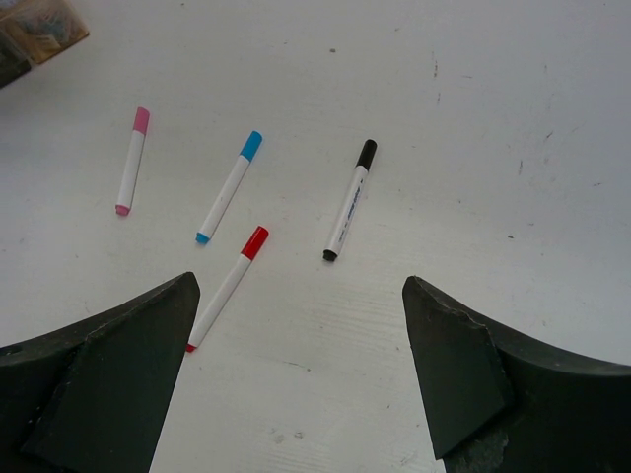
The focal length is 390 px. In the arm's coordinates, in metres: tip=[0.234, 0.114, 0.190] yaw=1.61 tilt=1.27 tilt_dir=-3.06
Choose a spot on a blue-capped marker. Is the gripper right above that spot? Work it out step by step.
Blue-capped marker: at (211, 222)
Spot straight below the gripper: (337, 343)
Error right in the image ~ -0.114 m
Error up in the image ~ 0.110 m
Image right, in the arm's axes = (cos(yaw), sin(yaw)) = (cos(1.61), sin(1.61)) = (-0.039, 0.999)
Image up, in the arm's axes = (-sin(yaw), cos(yaw)) = (-0.999, -0.039)
Move = error right * image right + error up * image up = -0.114 * (-0.039, 0.999) + 0.110 * (-0.999, -0.039) = (-0.105, -0.118) m
Target = tip + move = (0.234, 0.114) + (-0.105, -0.118) = (0.129, -0.004) m
Distance to move = sqrt((-0.105)**2 + (-0.118)**2) = 0.158 m
Lined up (within 0.02 m)? 0.158 >= 0.02, so no
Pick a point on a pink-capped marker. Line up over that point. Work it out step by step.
Pink-capped marker: at (125, 194)
Spot straight below the gripper: (337, 343)
Error right in the image ~ -0.209 m
Error up in the image ~ 0.146 m
Image right, in the arm's axes = (cos(yaw), sin(yaw)) = (cos(1.61), sin(1.61)) = (-0.039, 0.999)
Image up, in the arm's axes = (-sin(yaw), cos(yaw)) = (-0.999, -0.039)
Move = error right * image right + error up * image up = -0.209 * (-0.039, 0.999) + 0.146 * (-0.999, -0.039) = (-0.138, -0.214) m
Target = tip + move = (0.234, 0.114) + (-0.138, -0.214) = (0.096, -0.100) m
Distance to move = sqrt((-0.138)**2 + (-0.214)**2) = 0.255 m
Lined up before the move (within 0.02 m)? 0.255 >= 0.02, so no
